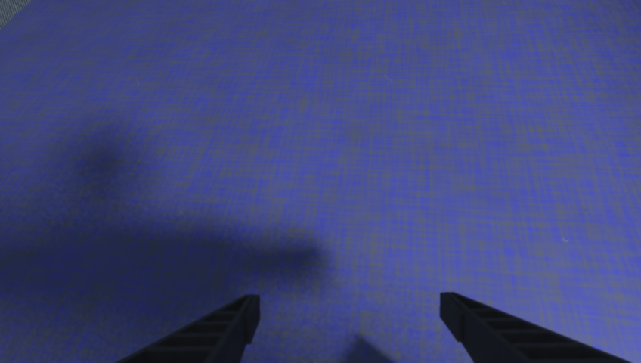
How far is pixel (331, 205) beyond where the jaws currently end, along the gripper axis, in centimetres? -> About 11.8 centimetres.
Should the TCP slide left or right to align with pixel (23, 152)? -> Left.
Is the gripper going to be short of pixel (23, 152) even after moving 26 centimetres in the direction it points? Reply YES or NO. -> NO.
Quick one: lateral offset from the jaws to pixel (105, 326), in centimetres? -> 15.7 centimetres to the left.
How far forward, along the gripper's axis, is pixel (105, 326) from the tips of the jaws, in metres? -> About 0.084 metres.
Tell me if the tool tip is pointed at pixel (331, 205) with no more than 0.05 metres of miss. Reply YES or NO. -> YES.
